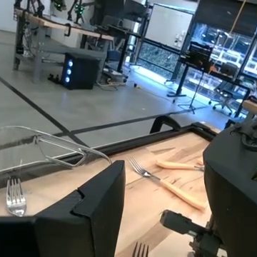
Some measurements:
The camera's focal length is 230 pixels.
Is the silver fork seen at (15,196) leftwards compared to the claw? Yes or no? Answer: yes
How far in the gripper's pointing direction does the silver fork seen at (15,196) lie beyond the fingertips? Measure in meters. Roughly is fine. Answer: 0.19 meters
